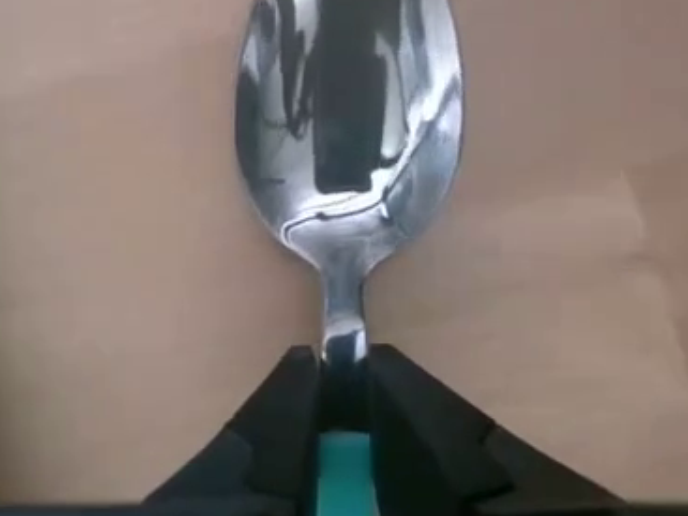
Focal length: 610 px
**depth of the spoon near [347, 77]
(Unit: millimetres)**
103

**how far is the teal handle near [345, 503] from the point at [188, 355] in real life
(Unit: millimetres)**
38

**does the teal handle near [345, 503] sit further than 40 millimetres away from the lens
Reply YES or NO.**
YES.

**camera to the point at [188, 355] distance pls
(Unit: millimetres)**
109

**For this image, determine the depth of the point at [553, 473]. (Unit: millimetres)**
64

